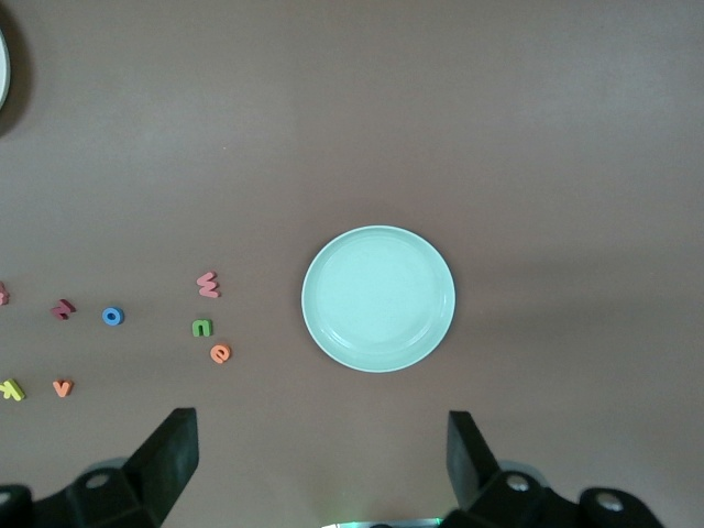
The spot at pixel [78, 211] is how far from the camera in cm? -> approx. 55.7 cm
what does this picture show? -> a pale turquoise plate and some small colourful letter-shaped pieces sit on a plain grey-brown surface, with black gripper fingers at the bottom edge.
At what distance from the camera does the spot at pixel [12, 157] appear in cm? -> approx. 54.4 cm
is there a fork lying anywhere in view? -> no, there isn't
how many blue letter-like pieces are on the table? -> just one
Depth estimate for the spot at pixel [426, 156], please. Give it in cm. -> approx. 53.5 cm
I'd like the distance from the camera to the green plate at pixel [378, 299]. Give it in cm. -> approx. 57.2 cm
